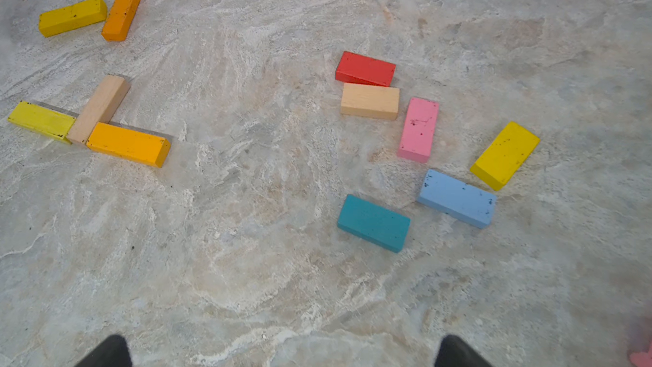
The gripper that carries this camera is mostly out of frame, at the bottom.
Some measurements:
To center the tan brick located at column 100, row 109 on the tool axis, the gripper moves 220 millimetres to the left and 27 millimetres down.
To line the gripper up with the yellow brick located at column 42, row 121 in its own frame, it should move 290 millimetres to the left and 40 millimetres down.
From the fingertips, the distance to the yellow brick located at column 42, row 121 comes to 421 millimetres.
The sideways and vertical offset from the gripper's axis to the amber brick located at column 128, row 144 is 175 millimetres to the left and 52 millimetres down.
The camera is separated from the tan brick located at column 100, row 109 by 383 millimetres.
